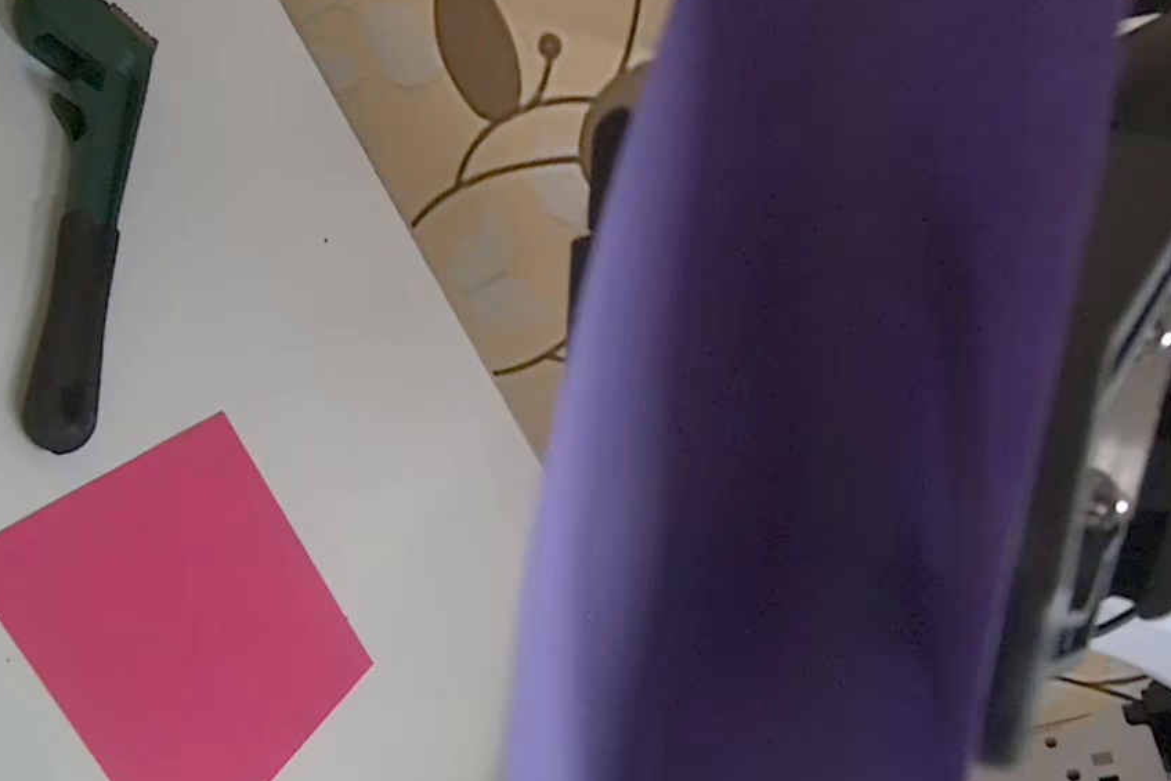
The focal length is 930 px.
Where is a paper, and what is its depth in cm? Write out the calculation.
Position in the image: (158, 596)
Endpoints: (89, 484), (280, 769)
Span in the image = √((280 - 89)² + (769 - 484)²) = 343 px
Real span ≈ 14.4 cm
Distance = focal length · real span / span in the image = 930 · 14.4 / 343 = 39.0 cm
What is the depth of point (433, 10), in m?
0.679
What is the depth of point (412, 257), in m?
0.651
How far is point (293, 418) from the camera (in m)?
0.503
